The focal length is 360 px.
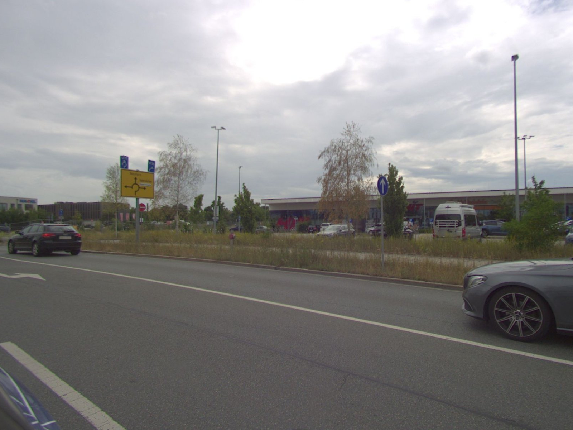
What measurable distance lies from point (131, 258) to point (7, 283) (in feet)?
23.5

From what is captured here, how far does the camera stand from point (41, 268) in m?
12.0

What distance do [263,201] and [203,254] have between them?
5793cm

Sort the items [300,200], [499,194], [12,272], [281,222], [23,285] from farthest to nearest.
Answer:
[281,222]
[300,200]
[499,194]
[12,272]
[23,285]

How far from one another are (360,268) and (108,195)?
2903cm

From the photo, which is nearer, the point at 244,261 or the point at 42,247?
the point at 244,261

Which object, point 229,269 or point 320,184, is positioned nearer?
point 229,269

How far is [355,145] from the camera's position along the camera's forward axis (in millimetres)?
18840

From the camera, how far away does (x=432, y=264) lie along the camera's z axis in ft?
35.6

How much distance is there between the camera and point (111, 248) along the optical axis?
18.3 m

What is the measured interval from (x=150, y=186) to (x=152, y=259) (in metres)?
5.73

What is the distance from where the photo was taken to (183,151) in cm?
2874

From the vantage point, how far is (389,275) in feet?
29.9

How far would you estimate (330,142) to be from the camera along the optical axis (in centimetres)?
1846

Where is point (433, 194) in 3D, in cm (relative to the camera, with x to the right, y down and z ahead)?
(2403, -334, 5715)

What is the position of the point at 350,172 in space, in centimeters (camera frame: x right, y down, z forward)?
(332, -214, 1827)

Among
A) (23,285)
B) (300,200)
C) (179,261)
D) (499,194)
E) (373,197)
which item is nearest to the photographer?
(23,285)

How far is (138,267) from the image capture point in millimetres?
12124

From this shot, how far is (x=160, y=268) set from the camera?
38.9 feet

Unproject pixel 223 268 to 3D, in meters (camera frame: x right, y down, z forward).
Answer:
(-2.02, 1.69, 11.63)

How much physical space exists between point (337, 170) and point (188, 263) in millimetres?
8742

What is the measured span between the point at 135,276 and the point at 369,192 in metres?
11.6

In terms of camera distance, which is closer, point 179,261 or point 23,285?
point 23,285
